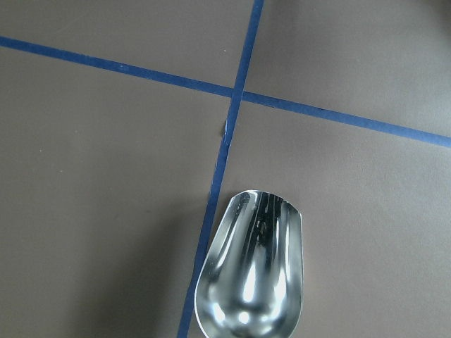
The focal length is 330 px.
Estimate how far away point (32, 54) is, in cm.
33.6
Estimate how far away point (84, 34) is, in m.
0.338
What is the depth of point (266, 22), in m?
0.342
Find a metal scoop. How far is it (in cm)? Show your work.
Pixel: (254, 274)
Opposite edges: (204, 264), (302, 264)
Size in pixels = 302 - 204 = 98 px
Real size: about 9.7 cm
Distance = focal length * real size / size in pixels = 330 * 9.7 / 98 = 32.7 cm
